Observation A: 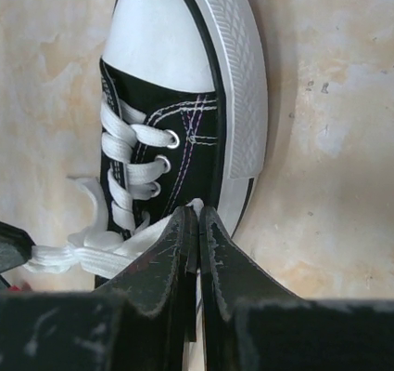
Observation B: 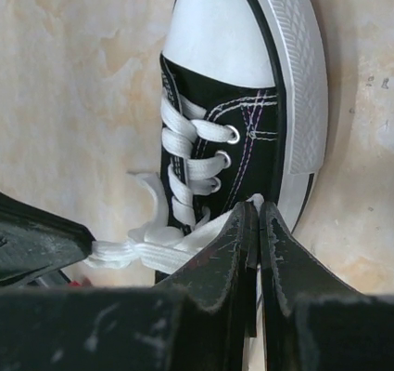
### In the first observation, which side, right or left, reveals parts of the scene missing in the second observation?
right

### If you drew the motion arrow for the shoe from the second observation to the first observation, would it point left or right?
left

